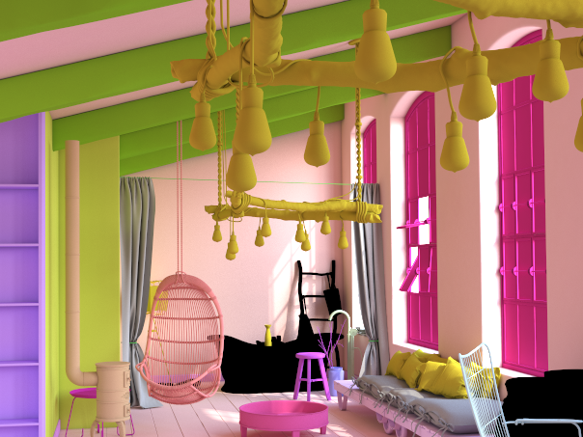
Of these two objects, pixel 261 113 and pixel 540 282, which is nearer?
pixel 261 113

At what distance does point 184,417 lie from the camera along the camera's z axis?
9452mm

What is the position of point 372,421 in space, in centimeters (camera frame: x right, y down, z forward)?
(87, 218, 921)

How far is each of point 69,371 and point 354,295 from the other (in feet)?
18.8

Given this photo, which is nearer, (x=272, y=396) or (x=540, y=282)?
(x=540, y=282)

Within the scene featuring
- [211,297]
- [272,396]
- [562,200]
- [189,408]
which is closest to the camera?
[562,200]

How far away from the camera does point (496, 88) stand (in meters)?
8.25

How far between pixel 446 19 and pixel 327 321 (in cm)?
560

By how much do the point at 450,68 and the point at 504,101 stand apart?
210 inches

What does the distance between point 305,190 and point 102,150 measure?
4.40 meters

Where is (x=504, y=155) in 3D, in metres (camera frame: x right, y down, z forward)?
(2.00, -0.59, 8.15)

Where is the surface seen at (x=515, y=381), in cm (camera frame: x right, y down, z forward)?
(167, 122, 643)

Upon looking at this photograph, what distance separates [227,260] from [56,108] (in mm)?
6583

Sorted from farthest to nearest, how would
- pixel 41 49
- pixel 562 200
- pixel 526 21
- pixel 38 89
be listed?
pixel 526 21 > pixel 562 200 > pixel 38 89 > pixel 41 49

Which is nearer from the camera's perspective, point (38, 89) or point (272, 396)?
point (38, 89)

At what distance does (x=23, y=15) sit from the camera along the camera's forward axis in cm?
403

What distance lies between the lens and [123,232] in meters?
10.4

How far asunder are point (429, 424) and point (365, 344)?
4.36 m

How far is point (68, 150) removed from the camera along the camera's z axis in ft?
24.7

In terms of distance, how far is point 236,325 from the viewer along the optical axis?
12.5 meters

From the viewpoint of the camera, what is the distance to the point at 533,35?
7.58 meters

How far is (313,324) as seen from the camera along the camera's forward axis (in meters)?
12.7

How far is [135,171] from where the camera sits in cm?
1214
